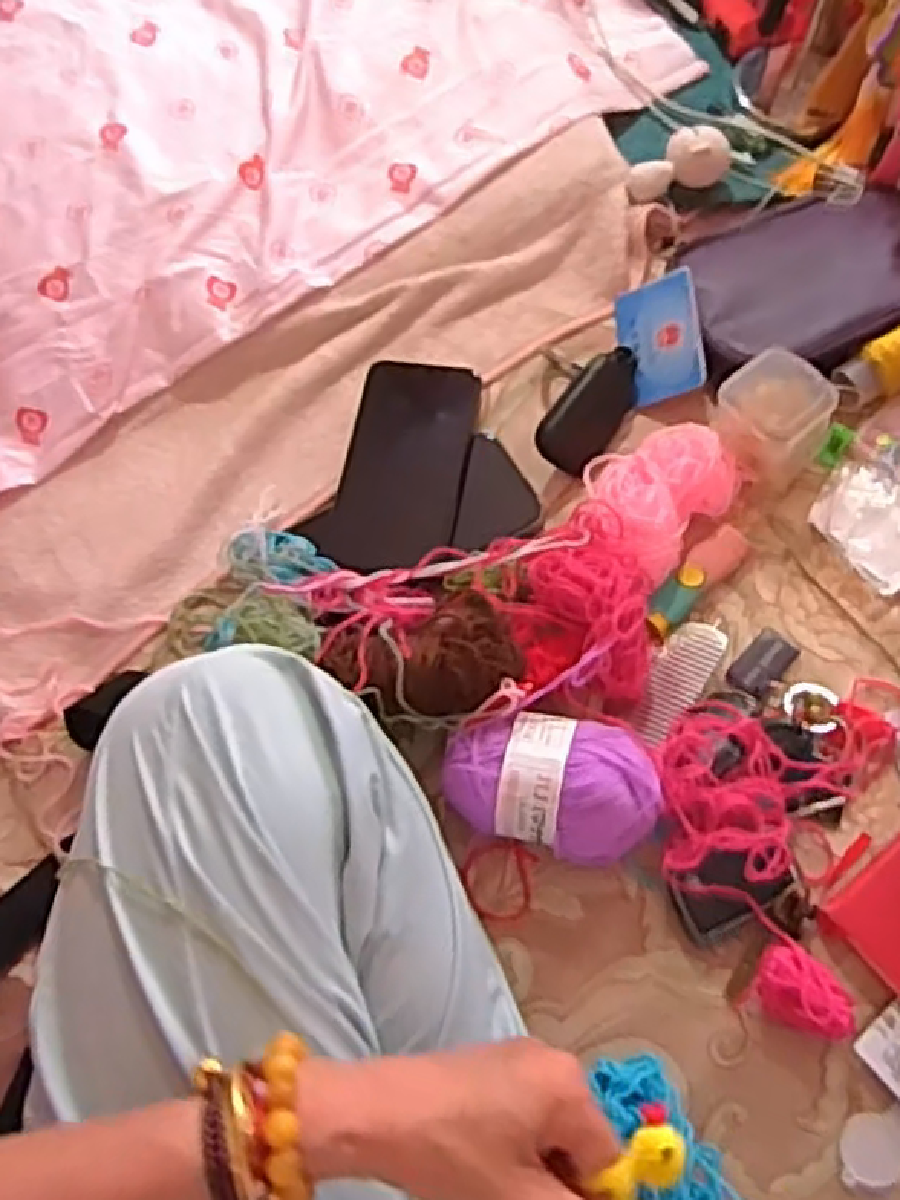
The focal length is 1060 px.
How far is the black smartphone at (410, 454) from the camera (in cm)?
66.7
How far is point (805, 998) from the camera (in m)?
0.516
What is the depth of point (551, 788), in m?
0.538
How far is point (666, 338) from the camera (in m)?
0.682
